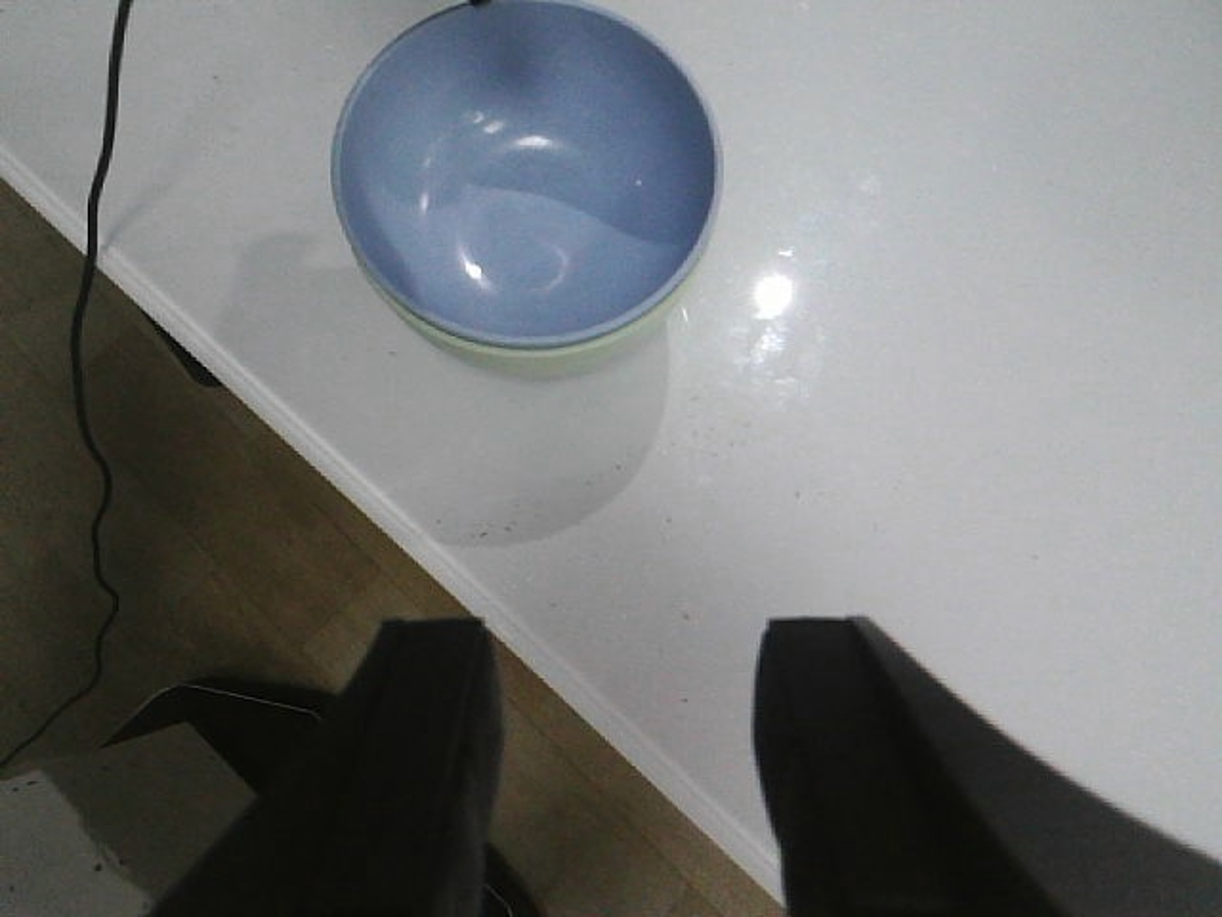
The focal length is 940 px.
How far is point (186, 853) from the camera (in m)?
0.73
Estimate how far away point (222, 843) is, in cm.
7.4
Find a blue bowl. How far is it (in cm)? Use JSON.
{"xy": [524, 157], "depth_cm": 39.5}
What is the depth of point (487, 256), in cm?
39.7
